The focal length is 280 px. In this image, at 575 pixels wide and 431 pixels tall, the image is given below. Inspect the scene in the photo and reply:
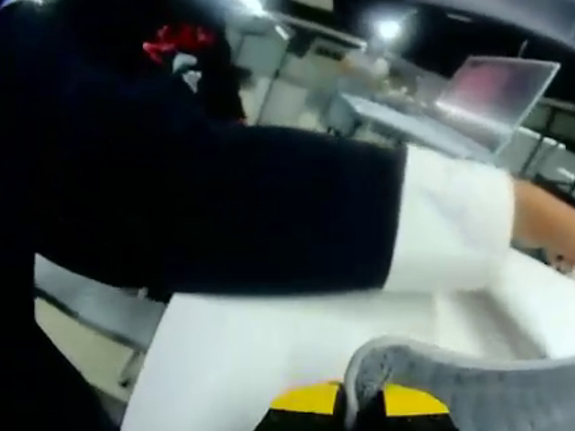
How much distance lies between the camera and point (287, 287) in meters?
0.181

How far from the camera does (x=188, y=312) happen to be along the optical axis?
160 mm

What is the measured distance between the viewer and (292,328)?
17.0 cm

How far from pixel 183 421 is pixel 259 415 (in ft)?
0.130

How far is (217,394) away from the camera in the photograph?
11.8cm

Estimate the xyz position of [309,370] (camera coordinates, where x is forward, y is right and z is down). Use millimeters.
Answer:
(144, 10, 89)

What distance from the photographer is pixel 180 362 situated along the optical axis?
0.128m

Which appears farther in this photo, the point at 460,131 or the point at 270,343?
the point at 460,131

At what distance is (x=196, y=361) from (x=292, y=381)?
55mm

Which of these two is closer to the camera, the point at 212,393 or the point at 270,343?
the point at 212,393

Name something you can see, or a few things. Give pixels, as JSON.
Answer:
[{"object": "dark sleeve", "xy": [175, 191]}]

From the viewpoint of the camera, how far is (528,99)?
311 mm

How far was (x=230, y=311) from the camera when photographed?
17.0 cm

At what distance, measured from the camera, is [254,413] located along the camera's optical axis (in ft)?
0.374

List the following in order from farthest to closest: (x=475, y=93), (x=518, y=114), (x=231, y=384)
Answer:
(x=475, y=93), (x=518, y=114), (x=231, y=384)

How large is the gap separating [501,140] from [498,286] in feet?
0.793

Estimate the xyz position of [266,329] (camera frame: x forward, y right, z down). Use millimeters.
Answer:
(165, -15, 70)

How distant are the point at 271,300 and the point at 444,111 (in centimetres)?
62.3
